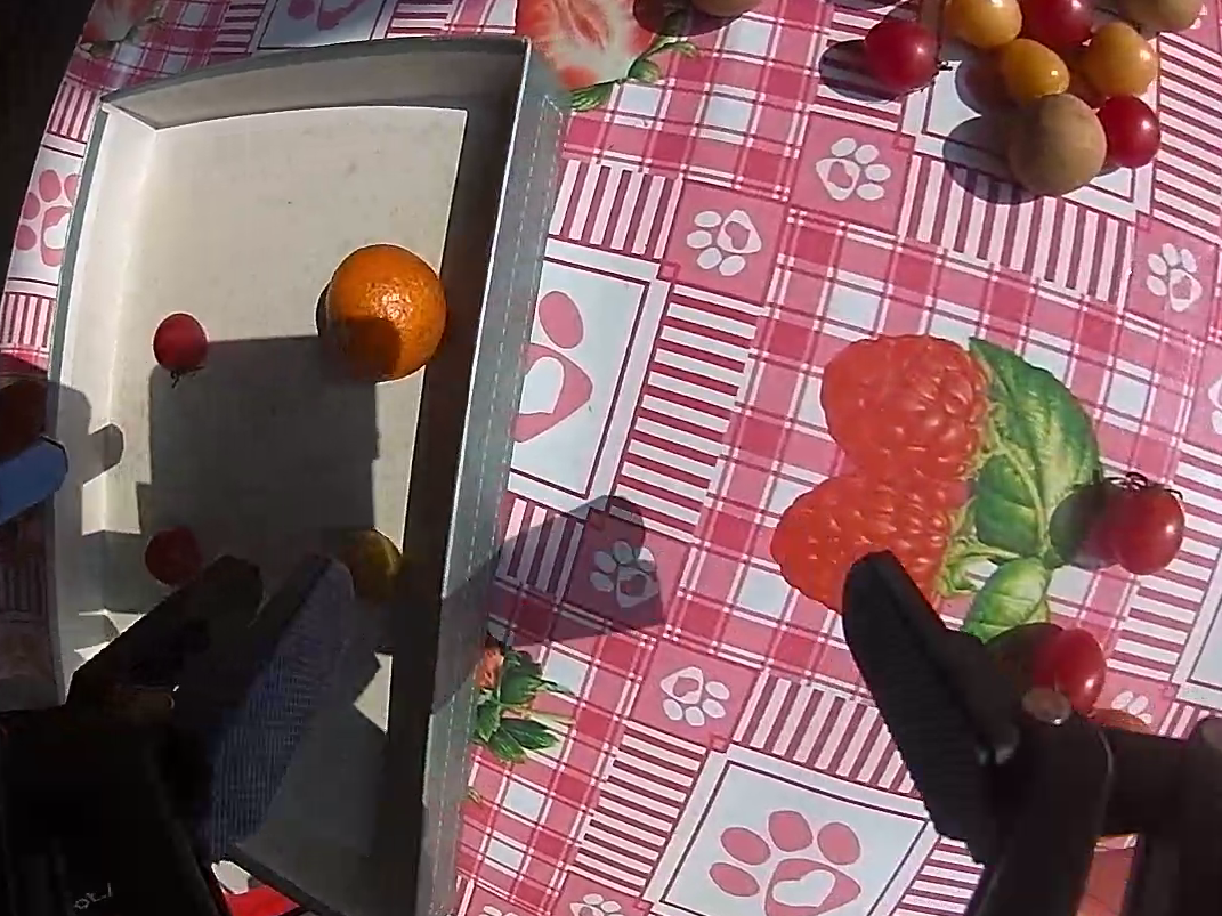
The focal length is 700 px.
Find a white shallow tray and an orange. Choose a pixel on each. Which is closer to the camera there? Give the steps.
White shallow tray: at (228, 191), depth ~ 24.4 cm
Orange: at (387, 309), depth ~ 17.9 cm
Compare the depths: 17.9 < 24.4
Answer: orange
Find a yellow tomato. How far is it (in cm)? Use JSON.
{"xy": [984, 15], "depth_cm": 14.8}
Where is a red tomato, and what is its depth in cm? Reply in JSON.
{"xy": [1059, 10], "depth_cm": 14.0}
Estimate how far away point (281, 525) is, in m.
0.227
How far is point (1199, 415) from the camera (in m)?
0.140
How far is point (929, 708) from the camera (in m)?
0.078
